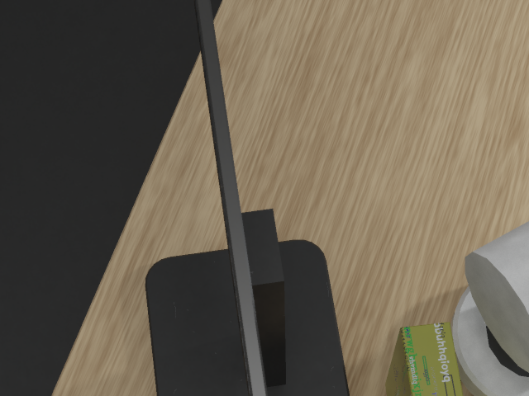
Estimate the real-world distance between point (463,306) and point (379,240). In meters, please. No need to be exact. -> Around 0.11 metres
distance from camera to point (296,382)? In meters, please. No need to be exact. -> Around 1.07 metres
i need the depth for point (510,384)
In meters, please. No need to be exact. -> Around 1.04 metres
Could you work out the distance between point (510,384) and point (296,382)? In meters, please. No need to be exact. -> Around 0.19 metres
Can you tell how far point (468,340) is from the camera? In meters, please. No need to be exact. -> Around 1.06 metres
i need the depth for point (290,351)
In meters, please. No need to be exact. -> Around 1.09 metres
